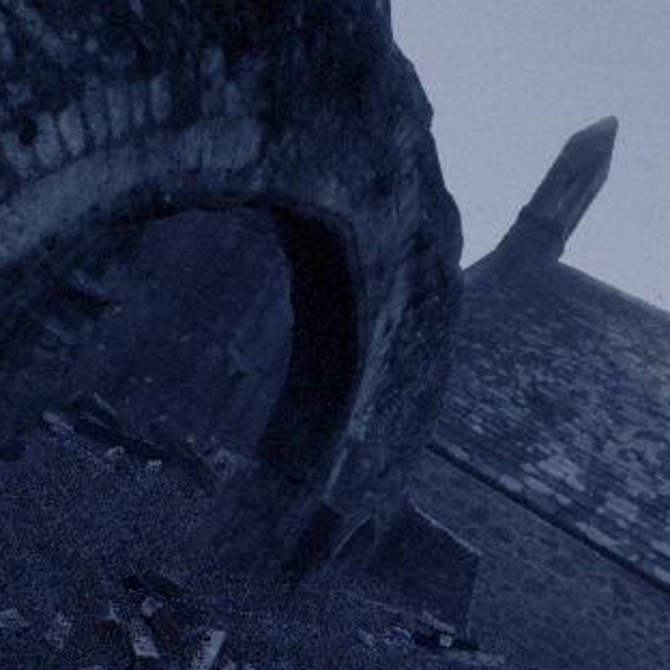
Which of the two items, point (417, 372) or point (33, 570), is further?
point (417, 372)

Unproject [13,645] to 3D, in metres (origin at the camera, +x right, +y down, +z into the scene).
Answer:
(-1.87, 1.80, 3.59)

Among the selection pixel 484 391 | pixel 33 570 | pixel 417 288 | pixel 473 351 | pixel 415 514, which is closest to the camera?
pixel 33 570

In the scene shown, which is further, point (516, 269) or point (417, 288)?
point (516, 269)

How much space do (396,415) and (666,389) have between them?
35.5ft

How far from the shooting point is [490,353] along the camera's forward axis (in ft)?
54.9

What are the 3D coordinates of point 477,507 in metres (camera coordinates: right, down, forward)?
(2.80, 3.48, 13.54)

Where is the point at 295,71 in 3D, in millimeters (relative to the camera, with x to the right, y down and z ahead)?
(-252, -1442, 4231)

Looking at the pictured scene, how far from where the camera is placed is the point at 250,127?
4167mm

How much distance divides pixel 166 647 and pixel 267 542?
8.50ft

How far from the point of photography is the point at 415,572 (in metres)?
11.1

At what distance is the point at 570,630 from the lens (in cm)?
1252

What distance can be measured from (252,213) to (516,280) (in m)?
9.99

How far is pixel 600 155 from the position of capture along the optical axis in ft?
67.7

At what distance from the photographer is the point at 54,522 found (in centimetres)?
586

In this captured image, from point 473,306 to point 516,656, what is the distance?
914 centimetres

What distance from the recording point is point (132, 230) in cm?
1053

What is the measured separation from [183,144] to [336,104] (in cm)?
131

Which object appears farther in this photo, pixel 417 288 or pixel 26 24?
pixel 417 288

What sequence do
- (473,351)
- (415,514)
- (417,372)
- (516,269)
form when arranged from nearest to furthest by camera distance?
(417,372)
(415,514)
(473,351)
(516,269)

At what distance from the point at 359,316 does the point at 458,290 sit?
2138 millimetres

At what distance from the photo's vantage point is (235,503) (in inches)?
292

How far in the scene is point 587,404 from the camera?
15.9 metres
